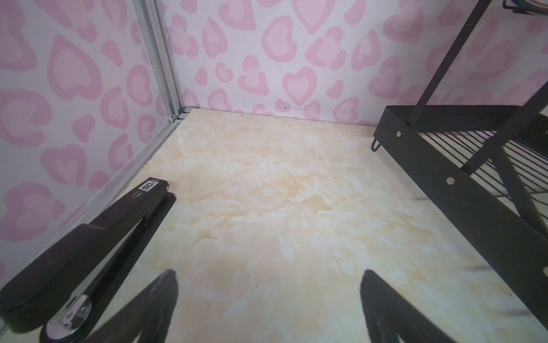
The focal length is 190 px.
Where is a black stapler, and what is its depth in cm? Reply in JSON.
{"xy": [58, 297], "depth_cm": 13.2}
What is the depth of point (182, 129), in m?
0.376
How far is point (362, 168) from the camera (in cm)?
31.6
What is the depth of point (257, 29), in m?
0.366
